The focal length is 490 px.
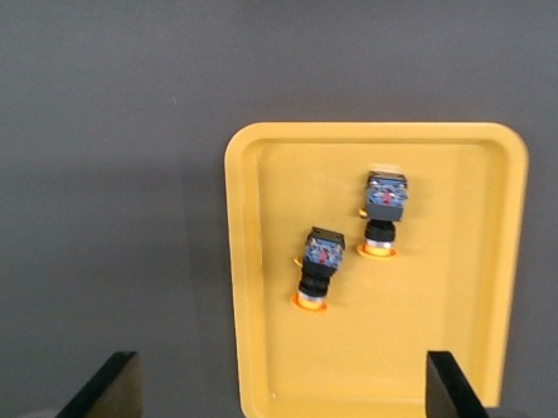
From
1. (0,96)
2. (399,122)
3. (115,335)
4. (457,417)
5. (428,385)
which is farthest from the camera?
(115,335)

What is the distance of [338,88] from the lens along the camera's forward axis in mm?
434

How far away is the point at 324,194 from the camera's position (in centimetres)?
46.5

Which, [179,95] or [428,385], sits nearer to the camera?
[428,385]

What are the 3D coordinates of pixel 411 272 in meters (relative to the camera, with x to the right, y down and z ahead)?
(0.132, 0.063, 0.480)

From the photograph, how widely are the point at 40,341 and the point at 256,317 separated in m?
0.254

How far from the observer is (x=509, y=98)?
41.8cm

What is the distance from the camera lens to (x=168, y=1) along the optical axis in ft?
1.410

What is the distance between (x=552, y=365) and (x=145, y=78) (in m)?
0.500

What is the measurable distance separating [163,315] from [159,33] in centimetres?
28.8

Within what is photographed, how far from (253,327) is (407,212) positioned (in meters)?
0.194

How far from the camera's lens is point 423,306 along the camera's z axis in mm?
489

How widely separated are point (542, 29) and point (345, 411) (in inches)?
16.68

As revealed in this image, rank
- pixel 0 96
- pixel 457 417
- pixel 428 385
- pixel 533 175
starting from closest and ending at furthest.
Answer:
pixel 457 417, pixel 428 385, pixel 533 175, pixel 0 96

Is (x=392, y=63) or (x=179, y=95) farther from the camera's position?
(x=179, y=95)

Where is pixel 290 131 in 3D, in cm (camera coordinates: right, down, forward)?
(1.0, -6.7, 42.2)

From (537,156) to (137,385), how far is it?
1.335 ft

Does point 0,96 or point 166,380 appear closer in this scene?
point 0,96

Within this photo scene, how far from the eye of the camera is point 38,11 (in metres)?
0.447

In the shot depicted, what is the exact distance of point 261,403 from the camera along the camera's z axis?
0.531 meters

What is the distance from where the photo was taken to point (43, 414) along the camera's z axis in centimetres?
59.3

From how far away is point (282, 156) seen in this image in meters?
0.457

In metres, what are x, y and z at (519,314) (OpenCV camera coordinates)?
(0.244, 0.107, 0.481)
